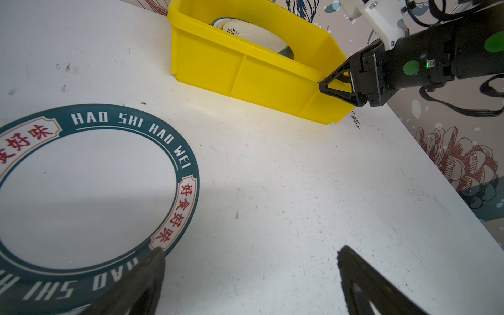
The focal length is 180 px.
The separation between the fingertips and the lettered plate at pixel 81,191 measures 6.9 inches.
